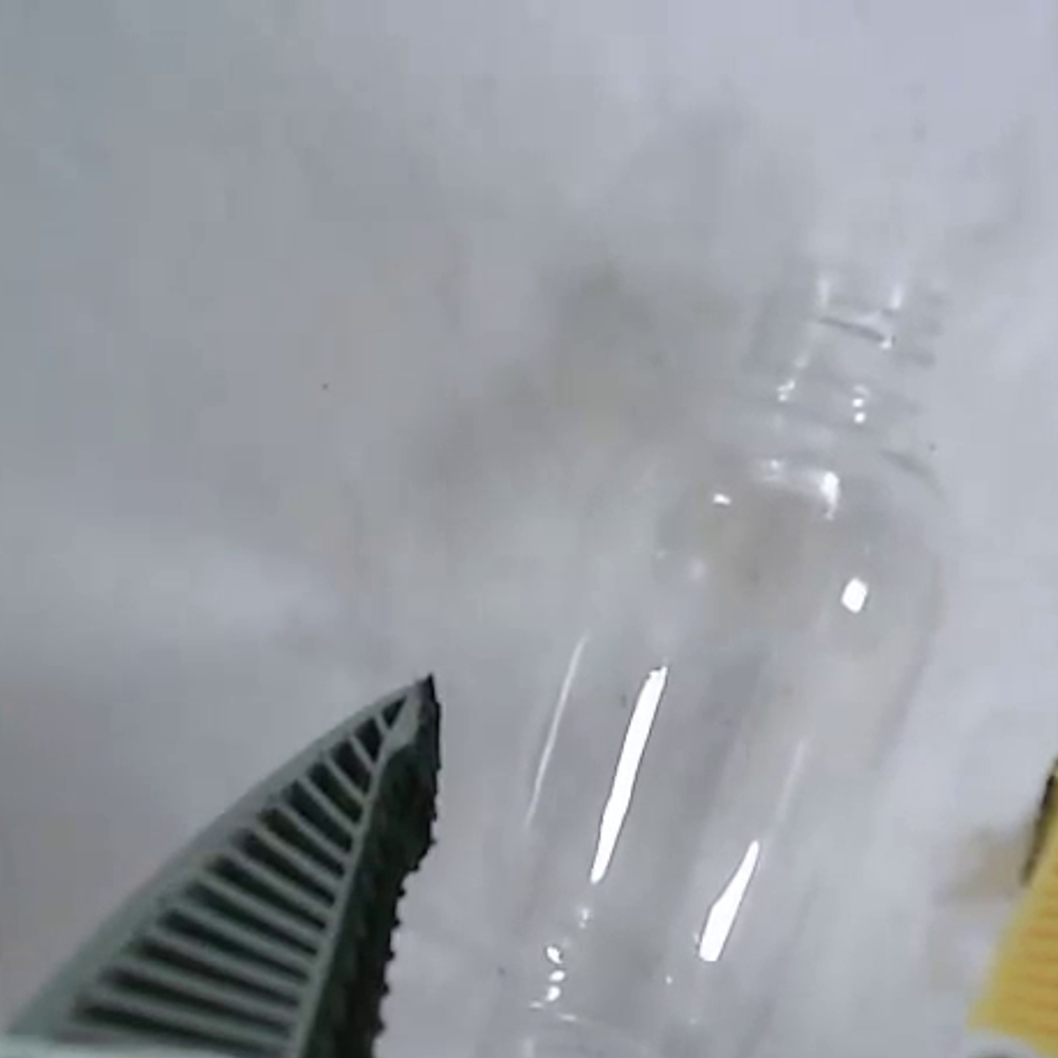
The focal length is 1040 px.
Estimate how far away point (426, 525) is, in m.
0.138
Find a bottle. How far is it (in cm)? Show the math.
Position in the image: (747, 647)
Edge pixels: (566, 652), (875, 767)
Span in the image = √((875 − 566)² + (767 − 652)²) = 330 px
Real span ≈ 4.6 cm
Depth = focal length × real span / span in the image = 1040 × 4.6 / 330 = 14.5 cm
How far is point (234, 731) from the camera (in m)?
0.145
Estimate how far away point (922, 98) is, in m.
0.124
